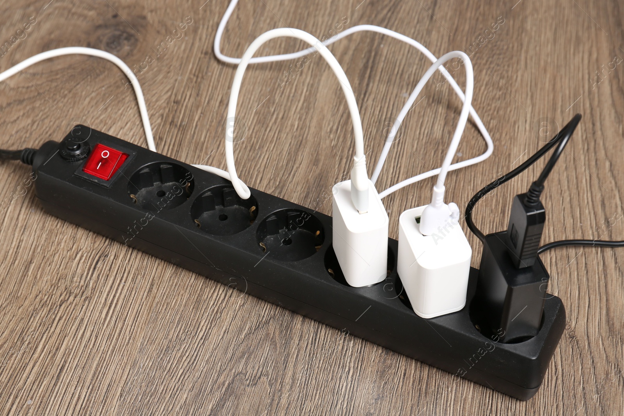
**Report the depth value at the black power strip.**
566 mm

**What's the range from the camera to the red rocker switch?**
611 mm

**Quick check: width of the red rocker switch?**
24 mm

**Please work out how wide the black power strip is.**
61 mm

**How far would I have to move to get from the red rocker switch @ (104,161) to the black power strip @ (273,257) in a straight line?**
133 mm

